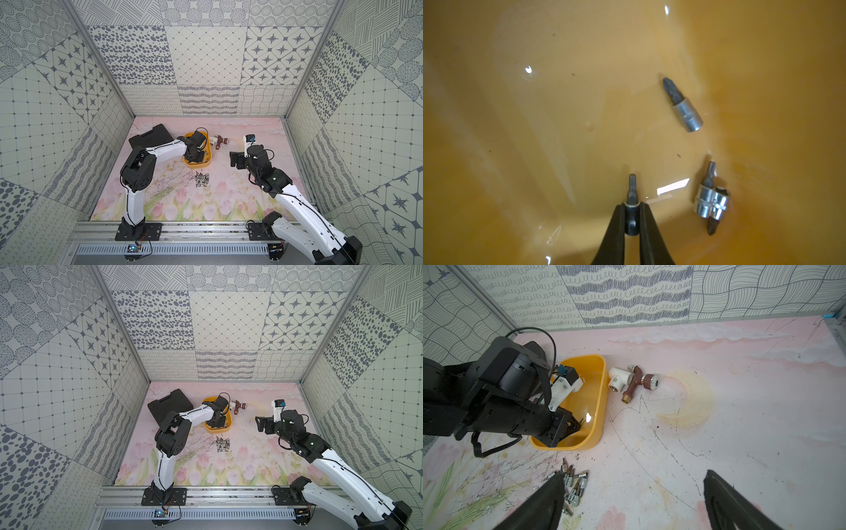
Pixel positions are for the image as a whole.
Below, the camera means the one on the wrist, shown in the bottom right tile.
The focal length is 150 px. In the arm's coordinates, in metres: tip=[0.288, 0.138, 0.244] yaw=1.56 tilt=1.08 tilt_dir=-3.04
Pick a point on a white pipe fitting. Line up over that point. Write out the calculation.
White pipe fitting: at (618, 378)
Where the gripper would land: (658, 495)
Offset right in the image ≈ -0.080 m
Offset up in the image ≈ 0.243 m
Image right, in the arm's axes = (cos(yaw), sin(yaw)) = (cos(1.56), sin(1.56)) = (0.011, 1.000)
Image up, in the arm's axes = (-sin(yaw), cos(yaw)) = (-1.000, 0.011)
Move = offset right × image right + offset up × image up = -0.080 × (0.011, 1.000) + 0.243 × (-1.000, 0.011) = (-0.244, -0.077) m
New position = tip + move = (0.288, 0.138) + (-0.244, -0.077) = (0.044, 0.061) m
Length of the move = √((-0.244)² + (-0.077)²) = 0.256 m
Lined up before the move (within 0.02 m)? 0.256 ≥ 0.02, so no
